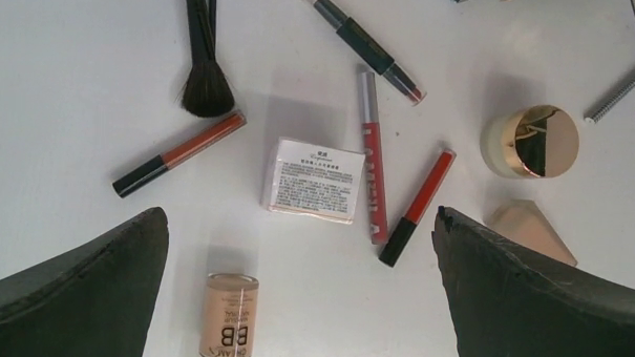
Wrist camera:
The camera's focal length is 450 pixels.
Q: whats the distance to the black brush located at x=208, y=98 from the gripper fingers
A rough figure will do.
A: 8 inches
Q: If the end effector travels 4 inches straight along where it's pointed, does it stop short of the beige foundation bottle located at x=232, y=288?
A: Nope
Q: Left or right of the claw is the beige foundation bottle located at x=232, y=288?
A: Left
